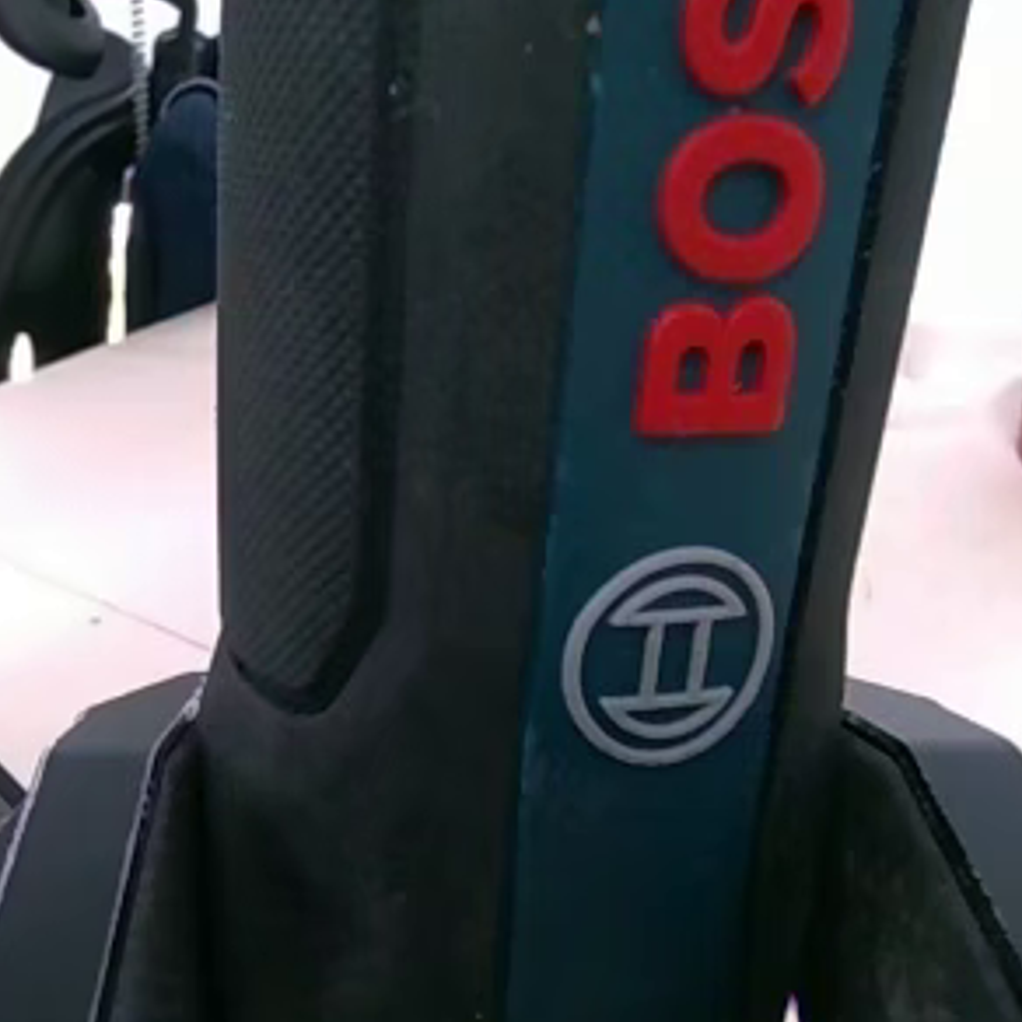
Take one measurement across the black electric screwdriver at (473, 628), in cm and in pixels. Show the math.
Actual size ≈ 3.2 cm
Edges: (225, 620), (840, 641)
Size in pixels = sqrt((840 - 225)^2 + (641 - 620)^2) = 615 px
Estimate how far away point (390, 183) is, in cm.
6.1
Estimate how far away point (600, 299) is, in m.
0.06
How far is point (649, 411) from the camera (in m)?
0.06
